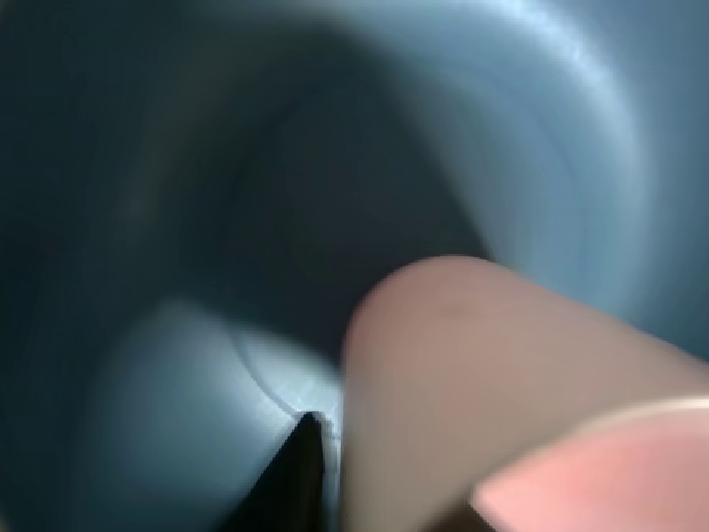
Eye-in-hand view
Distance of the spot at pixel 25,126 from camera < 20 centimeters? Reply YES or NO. YES
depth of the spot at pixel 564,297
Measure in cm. 14.6
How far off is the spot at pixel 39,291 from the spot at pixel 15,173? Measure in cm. 2.2
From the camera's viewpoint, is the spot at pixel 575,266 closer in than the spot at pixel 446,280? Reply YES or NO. NO
